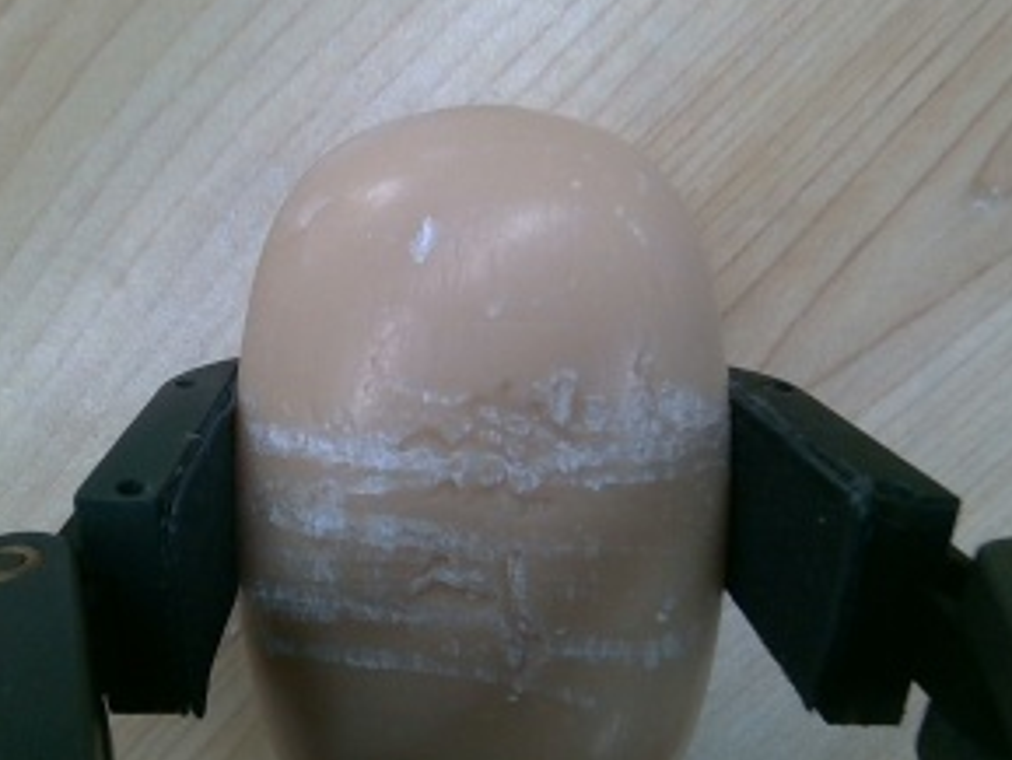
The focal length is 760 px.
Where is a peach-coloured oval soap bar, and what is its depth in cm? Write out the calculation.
Location: (481, 492)
Opposite edges: (239, 467), (726, 467)
Apparent span = 726 - 239 = 487 px
Physical span ≈ 5.0 cm
Depth = focal length × physical span / apparent span = 760 × 5.0 / 487 = 7.8 cm
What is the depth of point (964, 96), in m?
0.11
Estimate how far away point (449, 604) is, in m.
0.07
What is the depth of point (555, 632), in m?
0.07
